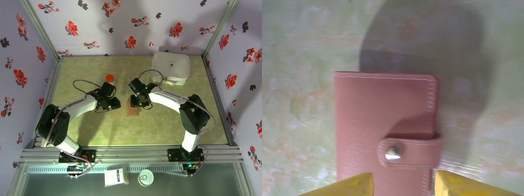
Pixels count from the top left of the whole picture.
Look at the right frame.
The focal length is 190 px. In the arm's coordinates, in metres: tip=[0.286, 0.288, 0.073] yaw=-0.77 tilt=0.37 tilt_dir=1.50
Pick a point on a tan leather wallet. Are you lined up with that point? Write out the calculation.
Tan leather wallet: at (385, 115)
Spot straight below the gripper: (416, 152)
Offset right in the image ≈ -0.021 m
Offset up in the image ≈ 0.024 m
Image right, in the arm's axes = (cos(yaw), sin(yaw)) = (cos(-0.77), sin(-0.77)) = (0.718, -0.696)
Image up, in the arm's axes = (-sin(yaw), cos(yaw)) = (0.696, 0.718)
Move = offset right × image right + offset up × image up = -0.021 × (0.718, -0.696) + 0.024 × (0.696, 0.718) = (0.002, 0.032) m
Target = tip + move = (0.286, 0.288) + (0.002, 0.032) = (0.288, 0.320) m
Length of the move = √(0.002² + 0.032²) = 0.032 m
Lined up (within 0.02 m)? 0.032 ≥ 0.02, so no
